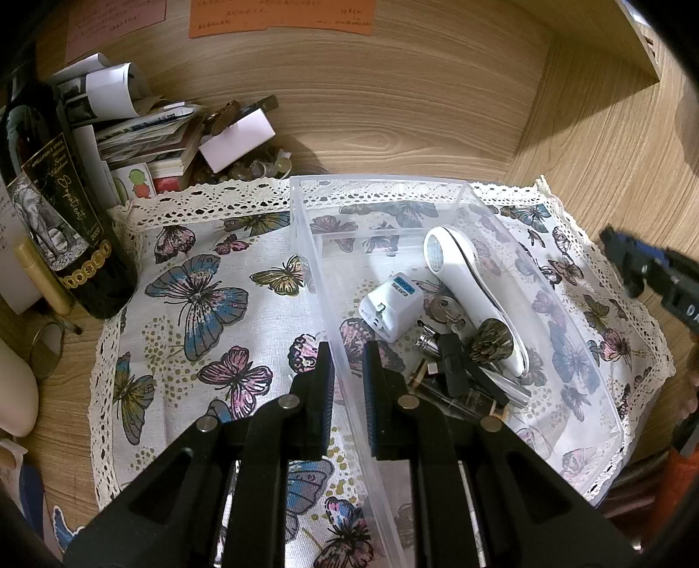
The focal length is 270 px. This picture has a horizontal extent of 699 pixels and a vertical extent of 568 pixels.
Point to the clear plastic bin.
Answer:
[437, 184]

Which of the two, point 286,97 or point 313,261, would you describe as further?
point 286,97

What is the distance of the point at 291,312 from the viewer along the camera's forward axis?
0.636 ft

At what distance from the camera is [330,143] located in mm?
317

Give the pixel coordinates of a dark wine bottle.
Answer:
(57, 210)

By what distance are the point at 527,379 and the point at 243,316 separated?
23.2 cm

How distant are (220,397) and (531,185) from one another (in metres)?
0.53

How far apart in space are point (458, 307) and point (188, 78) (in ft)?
1.20

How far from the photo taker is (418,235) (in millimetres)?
264

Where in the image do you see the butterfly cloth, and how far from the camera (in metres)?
(197, 306), 0.182 metres

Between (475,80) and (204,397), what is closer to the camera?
(204,397)

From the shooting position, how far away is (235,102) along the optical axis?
205 millimetres

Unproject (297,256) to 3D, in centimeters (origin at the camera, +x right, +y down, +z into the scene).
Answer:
(-4.5, -2.3, 23.2)

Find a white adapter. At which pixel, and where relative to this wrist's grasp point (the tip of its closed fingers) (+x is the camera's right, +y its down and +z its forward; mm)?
[393,306], offset (28, -20, 35)

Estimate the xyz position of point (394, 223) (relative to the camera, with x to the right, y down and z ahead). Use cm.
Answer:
(4.3, -5.7, 25.3)

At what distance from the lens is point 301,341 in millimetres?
180

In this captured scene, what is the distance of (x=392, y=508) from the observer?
11.5 cm

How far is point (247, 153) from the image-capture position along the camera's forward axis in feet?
0.79

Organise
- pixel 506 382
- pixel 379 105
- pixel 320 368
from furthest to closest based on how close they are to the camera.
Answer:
pixel 379 105 → pixel 506 382 → pixel 320 368

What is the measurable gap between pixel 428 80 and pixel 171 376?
0.42m

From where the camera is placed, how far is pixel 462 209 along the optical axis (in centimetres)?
23.6
